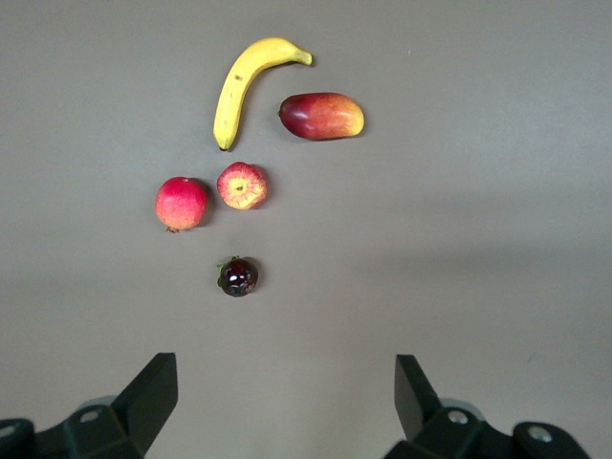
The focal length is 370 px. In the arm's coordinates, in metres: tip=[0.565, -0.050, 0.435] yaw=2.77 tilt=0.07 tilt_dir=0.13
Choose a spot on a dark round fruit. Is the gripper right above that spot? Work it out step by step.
Dark round fruit: pixel (239, 274)
Going straight down, the gripper lands at: (320, 238)
Error right in the picture ~ -0.125 m
Error up in the picture ~ -0.049 m
Picture right, in the arm's axes = (cos(yaw), sin(yaw)) = (cos(2.77), sin(2.77)) = (-0.932, 0.363)
Picture up, in the arm's axes = (-sin(yaw), cos(yaw)) = (-0.363, -0.932)
Move = error right * picture right + error up * picture up = -0.125 * (-0.932, 0.363) + (-0.049) * (-0.363, -0.932) = (0.134, 0.000) m
New position = tip + move = (0.565, -0.050) + (0.134, 0.000) = (0.699, -0.050) m
Length of the move = sqrt(0.134**2 + 0.000**2) = 0.134 m
Lined up (within 0.02 m)? 0.134 >= 0.02, so no
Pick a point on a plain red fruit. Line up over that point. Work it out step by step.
Plain red fruit: pixel (182, 196)
Going straight down, the gripper lands at: (320, 238)
Error right in the picture ~ -0.198 m
Error up in the picture ~ 0.073 m
Picture right, in the arm's axes = (cos(yaw), sin(yaw)) = (cos(2.77), sin(2.77)) = (-0.932, 0.363)
Picture up, in the arm's axes = (-sin(yaw), cos(yaw)) = (-0.363, -0.932)
Move = error right * picture right + error up * picture up = -0.198 * (-0.932, 0.363) + 0.073 * (-0.363, -0.932) = (0.158, -0.140) m
New position = tip + move = (0.565, -0.050) + (0.158, -0.140) = (0.723, -0.190) m
Length of the move = sqrt(0.158**2 + (-0.140)**2) = 0.211 m
Lined up before moving (within 0.02 m)? 0.211 >= 0.02, so no
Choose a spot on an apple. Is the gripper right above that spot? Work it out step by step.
Apple: pixel (241, 184)
Going straight down, the gripper lands at: (320, 238)
Error right in the picture ~ -0.110 m
Error up in the picture ~ 0.089 m
Picture right, in the arm's axes = (cos(yaw), sin(yaw)) = (cos(2.77), sin(2.77)) = (-0.932, 0.363)
Picture up, in the arm's axes = (-sin(yaw), cos(yaw)) = (-0.363, -0.932)
Move = error right * picture right + error up * picture up = -0.110 * (-0.932, 0.363) + 0.089 * (-0.363, -0.932) = (0.070, -0.123) m
New position = tip + move = (0.565, -0.050) + (0.070, -0.123) = (0.635, -0.173) m
Length of the move = sqrt(0.070**2 + (-0.123)**2) = 0.142 m
Lined up (within 0.02 m)? 0.142 >= 0.02, so no
